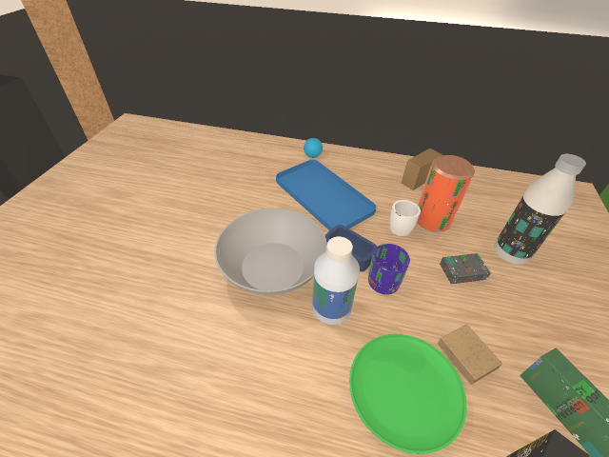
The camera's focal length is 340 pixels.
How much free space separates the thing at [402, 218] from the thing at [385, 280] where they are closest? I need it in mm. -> 76
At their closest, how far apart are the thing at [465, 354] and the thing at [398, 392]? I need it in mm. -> 8
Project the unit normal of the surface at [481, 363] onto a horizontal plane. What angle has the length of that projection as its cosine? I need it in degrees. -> 90
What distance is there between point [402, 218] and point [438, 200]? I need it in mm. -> 63
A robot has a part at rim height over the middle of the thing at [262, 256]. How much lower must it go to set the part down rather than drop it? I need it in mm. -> 48
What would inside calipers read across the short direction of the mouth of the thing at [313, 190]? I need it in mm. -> 103
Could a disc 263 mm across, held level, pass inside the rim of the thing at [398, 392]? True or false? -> False
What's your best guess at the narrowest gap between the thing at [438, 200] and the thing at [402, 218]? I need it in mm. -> 11
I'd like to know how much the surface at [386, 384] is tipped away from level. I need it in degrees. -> 0
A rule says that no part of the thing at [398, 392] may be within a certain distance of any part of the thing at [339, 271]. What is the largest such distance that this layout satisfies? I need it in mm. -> 45
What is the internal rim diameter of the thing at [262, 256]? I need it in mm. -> 161
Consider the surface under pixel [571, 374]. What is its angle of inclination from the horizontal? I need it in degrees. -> 0
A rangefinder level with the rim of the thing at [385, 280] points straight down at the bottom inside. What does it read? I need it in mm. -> 52
